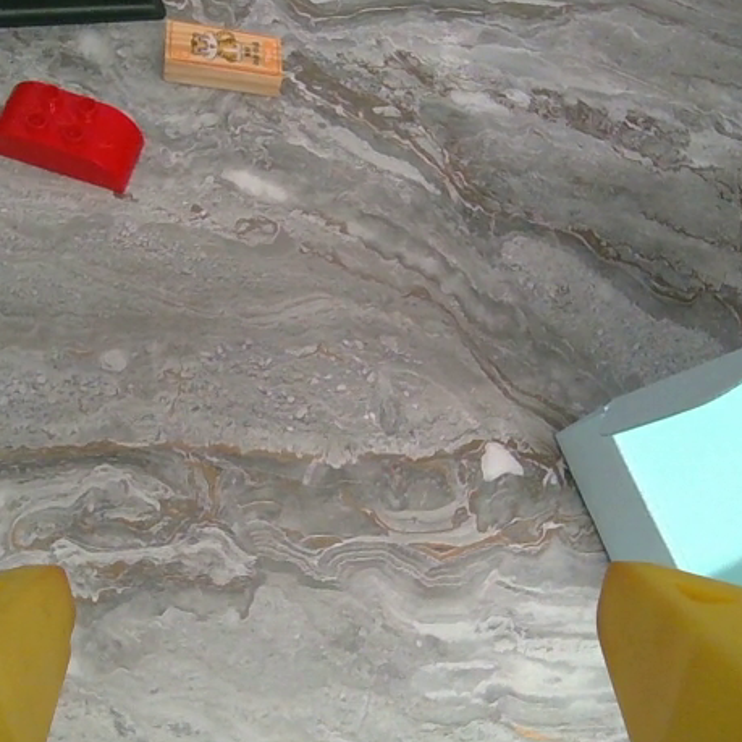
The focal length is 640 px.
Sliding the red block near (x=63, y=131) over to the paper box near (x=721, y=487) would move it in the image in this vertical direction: down.
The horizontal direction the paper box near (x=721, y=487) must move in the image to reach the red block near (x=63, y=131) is left.
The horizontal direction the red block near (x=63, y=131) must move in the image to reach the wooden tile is right.
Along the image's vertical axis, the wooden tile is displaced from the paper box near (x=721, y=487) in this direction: up.
